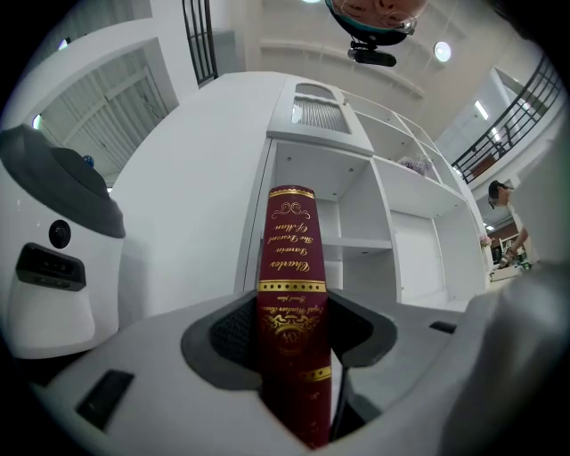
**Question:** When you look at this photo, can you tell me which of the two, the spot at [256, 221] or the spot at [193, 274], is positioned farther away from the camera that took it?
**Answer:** The spot at [193, 274]

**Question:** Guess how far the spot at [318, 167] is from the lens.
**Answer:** 0.366 meters

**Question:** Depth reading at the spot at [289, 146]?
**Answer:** 0.305 meters

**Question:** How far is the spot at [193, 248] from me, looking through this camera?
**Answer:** 0.412 meters

